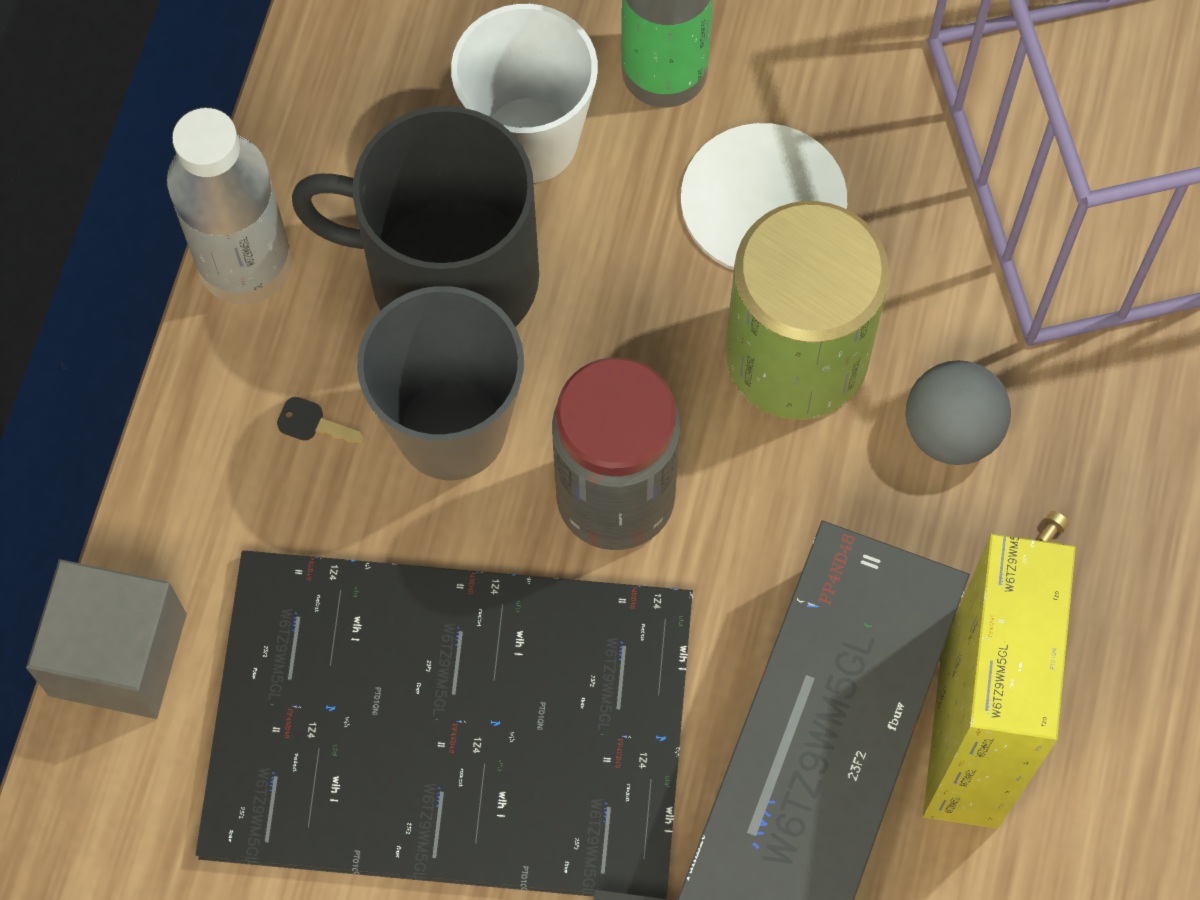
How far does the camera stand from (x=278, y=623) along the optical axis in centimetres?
125.5

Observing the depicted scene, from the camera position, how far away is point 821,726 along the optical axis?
1172 millimetres

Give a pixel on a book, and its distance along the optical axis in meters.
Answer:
(448, 726), 1.236 meters

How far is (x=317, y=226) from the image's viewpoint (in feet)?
4.262

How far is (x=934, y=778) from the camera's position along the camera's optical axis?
3.921ft

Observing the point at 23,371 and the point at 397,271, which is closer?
the point at 397,271

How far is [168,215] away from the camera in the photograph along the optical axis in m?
2.056

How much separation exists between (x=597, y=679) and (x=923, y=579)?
0.169 meters

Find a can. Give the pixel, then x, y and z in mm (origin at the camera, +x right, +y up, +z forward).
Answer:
(805,309), at (97, 67, 1204)

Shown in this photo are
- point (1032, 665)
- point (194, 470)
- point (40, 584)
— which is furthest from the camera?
point (40, 584)

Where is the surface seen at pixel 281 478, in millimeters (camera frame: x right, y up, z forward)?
(-162, -14, 1293)

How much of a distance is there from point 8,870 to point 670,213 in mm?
475

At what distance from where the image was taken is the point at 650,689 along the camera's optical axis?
1242 millimetres

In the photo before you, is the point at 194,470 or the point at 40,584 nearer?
the point at 194,470

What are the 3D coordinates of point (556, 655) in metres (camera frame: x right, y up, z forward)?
(-0.021, -0.101, 1.249)

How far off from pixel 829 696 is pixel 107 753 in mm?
355

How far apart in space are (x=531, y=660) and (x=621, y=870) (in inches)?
4.44

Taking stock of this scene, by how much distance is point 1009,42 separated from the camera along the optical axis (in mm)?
1379

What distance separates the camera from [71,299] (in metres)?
2.030
